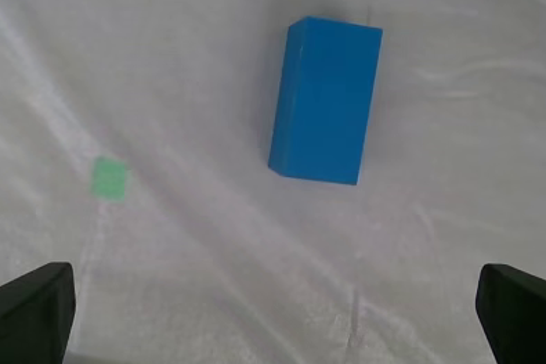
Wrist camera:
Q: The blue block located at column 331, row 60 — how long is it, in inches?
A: about 3.1 inches
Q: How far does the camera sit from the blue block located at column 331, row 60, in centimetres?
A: about 26.7 centimetres
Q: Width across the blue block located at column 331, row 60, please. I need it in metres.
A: about 0.046 metres
